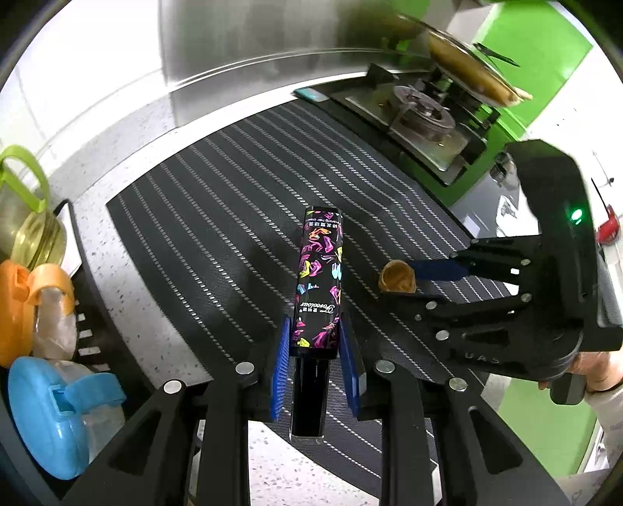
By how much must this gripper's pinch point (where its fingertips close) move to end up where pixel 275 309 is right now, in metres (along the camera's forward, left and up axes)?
(0.050, 0.029, -0.001)

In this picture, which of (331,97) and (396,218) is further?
(331,97)

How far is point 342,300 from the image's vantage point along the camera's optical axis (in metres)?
0.20

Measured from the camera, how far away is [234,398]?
0.06m

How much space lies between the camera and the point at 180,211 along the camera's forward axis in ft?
0.64

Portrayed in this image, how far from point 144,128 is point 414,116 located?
36.6 cm

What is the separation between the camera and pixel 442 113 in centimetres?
30.9

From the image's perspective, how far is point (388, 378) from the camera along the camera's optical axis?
69mm

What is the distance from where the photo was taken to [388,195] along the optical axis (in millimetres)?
252

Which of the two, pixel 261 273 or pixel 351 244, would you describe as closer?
pixel 261 273

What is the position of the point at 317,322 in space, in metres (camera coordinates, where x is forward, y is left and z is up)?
(0.108, -0.002, -0.027)

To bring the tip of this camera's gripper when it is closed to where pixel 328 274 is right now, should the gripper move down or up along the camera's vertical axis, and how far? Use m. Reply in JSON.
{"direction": "up", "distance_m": 0.029}

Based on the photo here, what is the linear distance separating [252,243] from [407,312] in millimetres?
135

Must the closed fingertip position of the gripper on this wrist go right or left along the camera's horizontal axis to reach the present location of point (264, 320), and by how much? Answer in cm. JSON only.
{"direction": "left", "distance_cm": 3.7}

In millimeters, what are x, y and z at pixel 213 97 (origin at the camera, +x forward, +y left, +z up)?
(240, 132, 218)

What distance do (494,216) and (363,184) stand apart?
9.07 inches

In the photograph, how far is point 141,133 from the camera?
19.8cm

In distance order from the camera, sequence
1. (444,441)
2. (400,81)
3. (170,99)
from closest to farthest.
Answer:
(444,441)
(170,99)
(400,81)

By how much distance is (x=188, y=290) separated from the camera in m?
0.17

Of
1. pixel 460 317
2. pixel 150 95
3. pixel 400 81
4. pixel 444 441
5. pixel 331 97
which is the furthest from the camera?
pixel 400 81

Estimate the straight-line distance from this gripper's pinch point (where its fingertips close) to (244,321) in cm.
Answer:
6.7

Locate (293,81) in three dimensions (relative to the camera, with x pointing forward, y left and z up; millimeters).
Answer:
(312, 34, 302)

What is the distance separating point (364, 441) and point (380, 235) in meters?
0.19

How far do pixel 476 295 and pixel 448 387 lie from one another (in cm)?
22.3

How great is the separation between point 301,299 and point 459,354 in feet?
0.28

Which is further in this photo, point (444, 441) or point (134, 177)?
point (134, 177)

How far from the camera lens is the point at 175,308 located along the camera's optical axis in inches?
6.46
